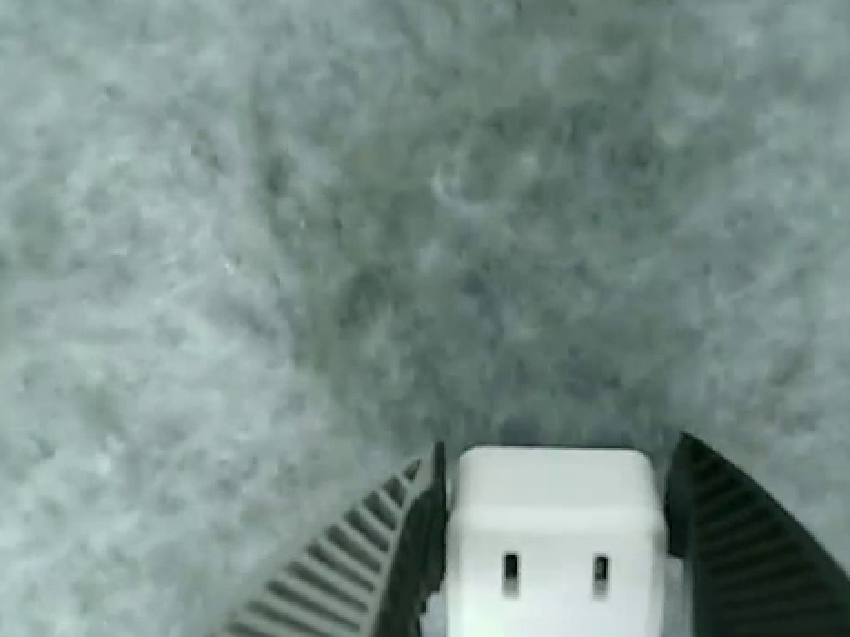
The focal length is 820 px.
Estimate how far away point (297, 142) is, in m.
0.120
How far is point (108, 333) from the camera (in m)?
0.127
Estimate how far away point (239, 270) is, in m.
0.124
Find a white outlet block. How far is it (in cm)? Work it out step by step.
Location: (556, 530)
Endpoints: (448, 605), (661, 605)
Size in pixels = 661 − 448 = 213 px
Actual size ≈ 2.9 cm
Distance = focal length × actual size ÷ size in pixels = 820 × 2.9 ÷ 213 = 11.2 cm
